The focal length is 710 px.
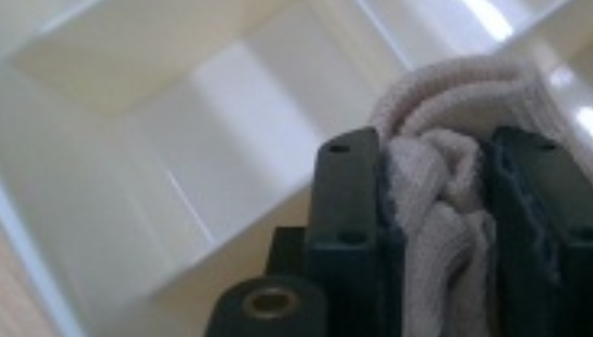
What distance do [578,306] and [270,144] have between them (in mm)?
119

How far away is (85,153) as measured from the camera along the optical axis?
0.521ft

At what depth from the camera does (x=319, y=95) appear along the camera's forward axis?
184 mm

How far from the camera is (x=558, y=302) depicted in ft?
0.23

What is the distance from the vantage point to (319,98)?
18.3 cm

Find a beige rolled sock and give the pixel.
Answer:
(442, 238)

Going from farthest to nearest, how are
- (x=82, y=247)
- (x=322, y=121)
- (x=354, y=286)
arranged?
(x=322, y=121) > (x=82, y=247) > (x=354, y=286)

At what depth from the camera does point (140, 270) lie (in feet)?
0.47

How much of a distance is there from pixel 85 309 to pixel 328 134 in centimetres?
8.8

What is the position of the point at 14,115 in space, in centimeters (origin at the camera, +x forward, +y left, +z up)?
(13.3, 5.0, 1.0)

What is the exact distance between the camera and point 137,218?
16.3cm

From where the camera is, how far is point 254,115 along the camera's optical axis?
0.19 metres

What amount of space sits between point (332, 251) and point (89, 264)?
60 millimetres

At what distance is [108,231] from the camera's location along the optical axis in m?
0.14

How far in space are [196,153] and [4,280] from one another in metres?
0.06

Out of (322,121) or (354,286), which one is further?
(322,121)

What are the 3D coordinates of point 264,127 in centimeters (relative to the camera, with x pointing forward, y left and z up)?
(18.4, 0.8, 1.1)
